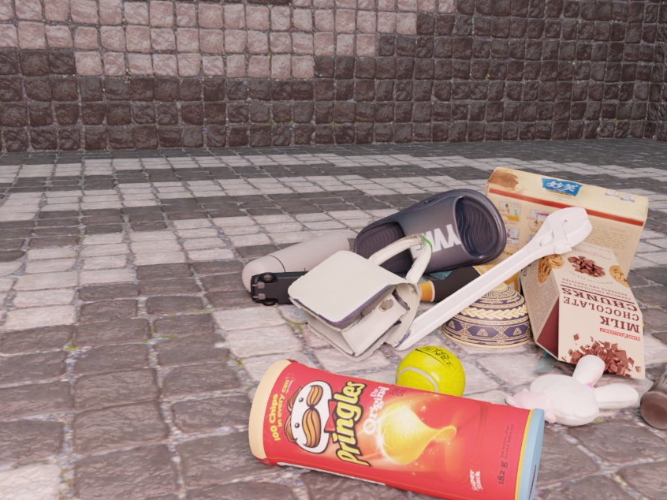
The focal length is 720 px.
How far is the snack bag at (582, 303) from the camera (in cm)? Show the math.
Edges: (577, 244), (577, 363)
Actual span across the line of sight ≈ 13.4 cm
Span in the image = 363 - 244 = 119 px
Distance from the camera = focal length · actual span / span in the image = 720 · 13.4 / 119 = 81.1 cm
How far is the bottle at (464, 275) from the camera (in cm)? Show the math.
Edges: (420, 288), (518, 275)
Actual span across the line of sight ≈ 13.3 cm
Span in the image = √((518 - 420)² + (288 - 275)²) = 99 px
Distance from the camera = focal length · actual span / span in the image = 720 · 13.3 / 99 = 96.7 cm
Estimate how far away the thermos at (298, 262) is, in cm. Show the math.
Edges: (241, 277), (353, 238)
Actual span across the line of sight ≈ 18.0 cm
Span in the image = √((353 - 241)² + (277 - 238)²) = 119 px
Distance from the camera = focal length · actual span / span in the image = 720 · 18.0 / 119 = 108.9 cm
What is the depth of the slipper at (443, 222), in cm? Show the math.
Edges: (352, 250), (502, 219)
Actual span across the line of sight ≈ 21.5 cm
Span in the image = √((502 - 352)² + (250 - 219)²) = 153 px
Distance from the camera = focal length · actual span / span in the image = 720 · 21.5 / 153 = 101.2 cm
